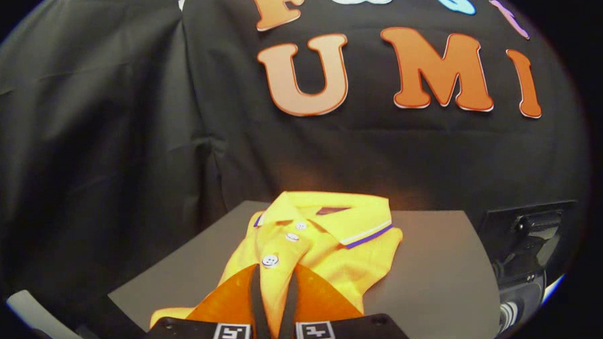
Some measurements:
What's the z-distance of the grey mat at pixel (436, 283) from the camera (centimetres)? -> The depth is 16.4 cm.
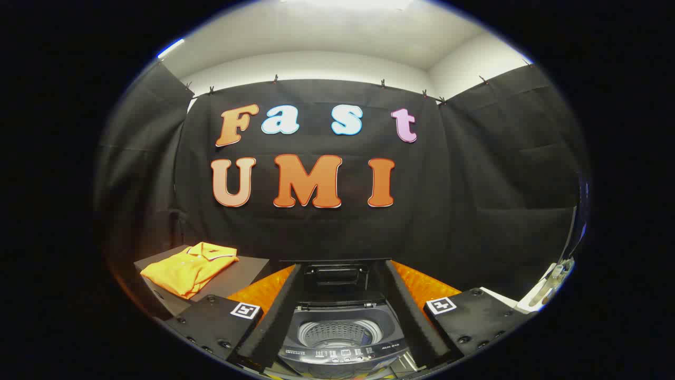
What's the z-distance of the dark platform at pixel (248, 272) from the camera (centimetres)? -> The depth is 40.4 cm.
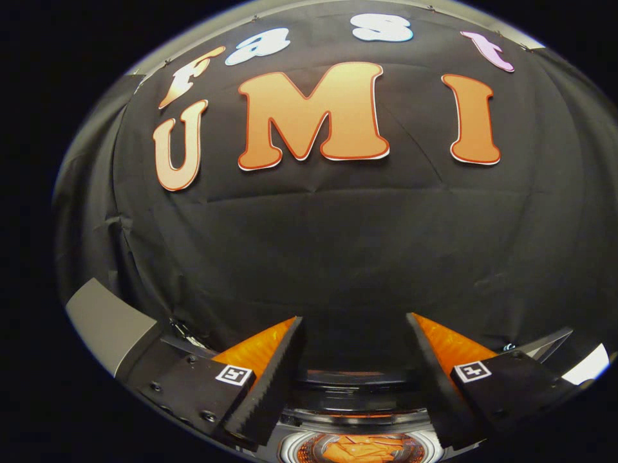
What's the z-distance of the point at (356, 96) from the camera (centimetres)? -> The depth is 38.8 cm.
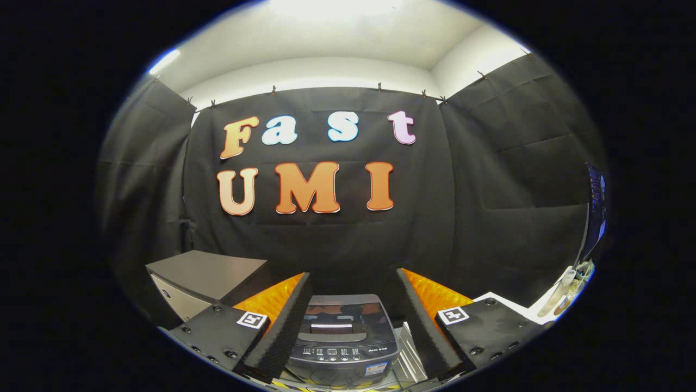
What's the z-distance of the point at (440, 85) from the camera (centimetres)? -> The depth is 131.8 cm.
